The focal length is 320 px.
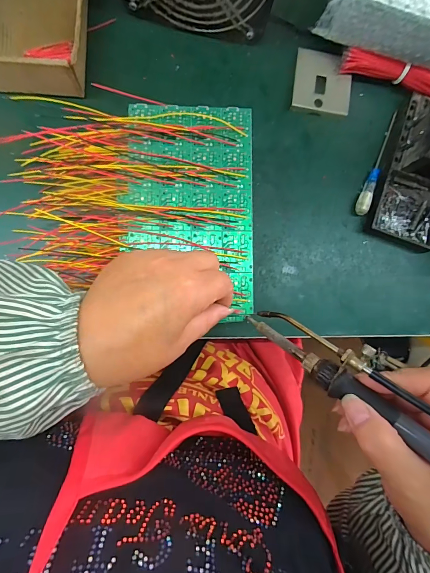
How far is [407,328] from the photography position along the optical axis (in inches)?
13.93

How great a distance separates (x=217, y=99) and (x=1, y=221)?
253 millimetres

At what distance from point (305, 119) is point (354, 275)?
18.0 centimetres

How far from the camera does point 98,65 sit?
0.33 m

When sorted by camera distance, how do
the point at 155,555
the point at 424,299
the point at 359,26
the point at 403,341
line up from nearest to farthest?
the point at 155,555
the point at 359,26
the point at 424,299
the point at 403,341

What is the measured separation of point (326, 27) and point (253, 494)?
41.2 centimetres

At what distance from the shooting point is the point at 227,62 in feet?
1.12

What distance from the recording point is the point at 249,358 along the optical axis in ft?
1.44

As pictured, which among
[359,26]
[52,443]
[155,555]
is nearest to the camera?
[155,555]

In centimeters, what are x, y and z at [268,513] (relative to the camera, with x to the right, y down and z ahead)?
(3.4, 14.2, 19.8)

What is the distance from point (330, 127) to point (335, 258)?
147mm

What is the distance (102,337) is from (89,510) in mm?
92

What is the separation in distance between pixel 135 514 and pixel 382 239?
1.107ft

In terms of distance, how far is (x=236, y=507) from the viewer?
19.8 cm

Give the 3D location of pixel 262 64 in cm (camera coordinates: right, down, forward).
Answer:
(5.2, -24.2, 34.5)

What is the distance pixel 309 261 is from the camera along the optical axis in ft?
1.12

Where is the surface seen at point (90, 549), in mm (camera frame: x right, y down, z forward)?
(-62, 131, 158)

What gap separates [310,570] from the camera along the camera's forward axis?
0.608 ft

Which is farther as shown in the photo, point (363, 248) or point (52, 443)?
point (363, 248)

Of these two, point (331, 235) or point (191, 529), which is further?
point (331, 235)

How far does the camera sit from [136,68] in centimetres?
33.3

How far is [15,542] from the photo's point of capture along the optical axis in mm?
150
